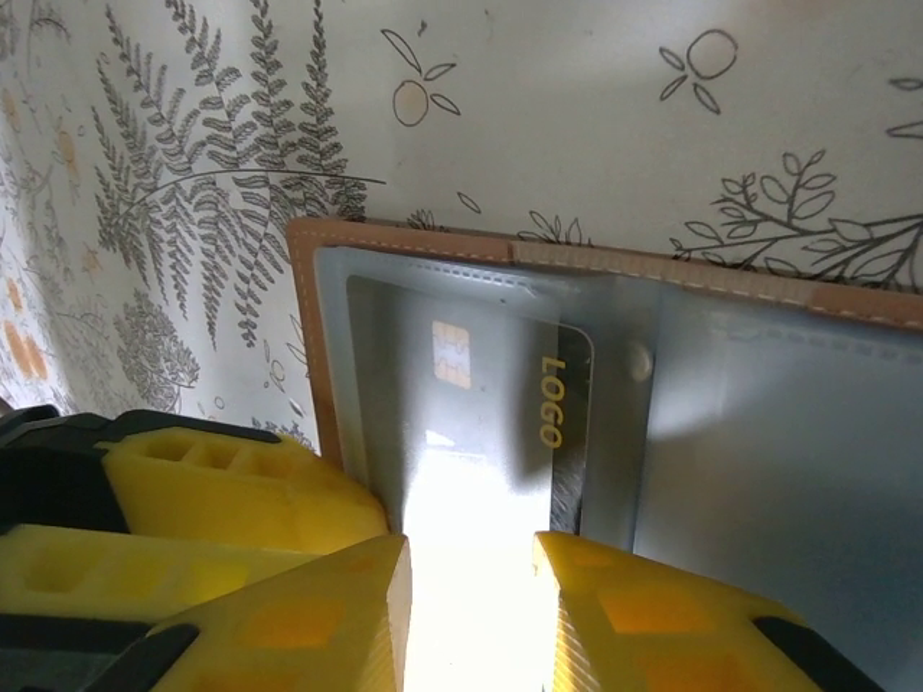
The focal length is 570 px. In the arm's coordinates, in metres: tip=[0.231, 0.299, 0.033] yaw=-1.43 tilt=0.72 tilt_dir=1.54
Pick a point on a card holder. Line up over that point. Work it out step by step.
Card holder: at (310, 317)
Going straight down, the gripper lands at: (527, 515)
Gap right in the image ~ -0.061 m
Gap up in the image ~ 0.029 m
Image right, in the arm's axes = (cos(yaw), sin(yaw)) = (cos(-1.43), sin(-1.43)) = (0.140, -0.990)
Image up, in the arm's axes = (-sin(yaw), cos(yaw)) = (0.990, 0.140)
Move = gap right * image right + gap up * image up = -0.061 * (0.140, -0.990) + 0.029 * (0.990, 0.140) = (0.020, 0.064) m
New position = tip + move = (0.231, 0.299) + (0.020, 0.064) = (0.251, 0.363) m
Length of the move = sqrt(0.020**2 + 0.064**2) = 0.067 m
Already lined up (within 0.02 m)? 0.067 >= 0.02, so no
